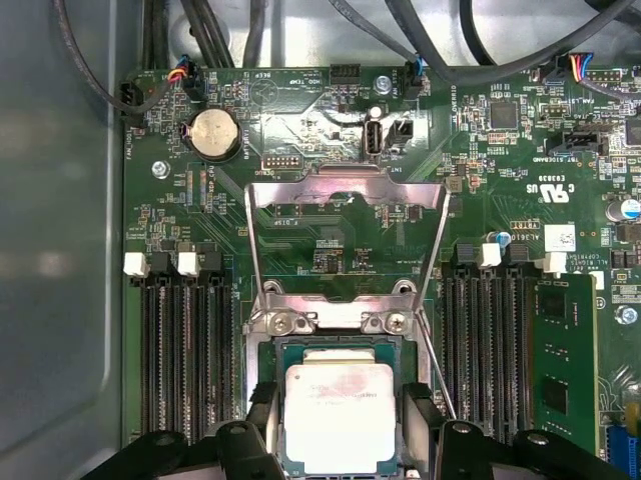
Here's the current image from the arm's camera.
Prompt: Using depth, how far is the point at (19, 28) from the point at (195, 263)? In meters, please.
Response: 0.088 meters.

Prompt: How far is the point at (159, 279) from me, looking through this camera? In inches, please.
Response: 6.1 inches.

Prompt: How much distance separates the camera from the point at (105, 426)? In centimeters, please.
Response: 15.5 centimeters.

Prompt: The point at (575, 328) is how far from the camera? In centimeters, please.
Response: 13.7 centimeters.

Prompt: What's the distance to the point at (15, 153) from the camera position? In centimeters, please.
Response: 11.1 centimeters.

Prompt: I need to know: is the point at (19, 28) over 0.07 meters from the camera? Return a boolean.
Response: True

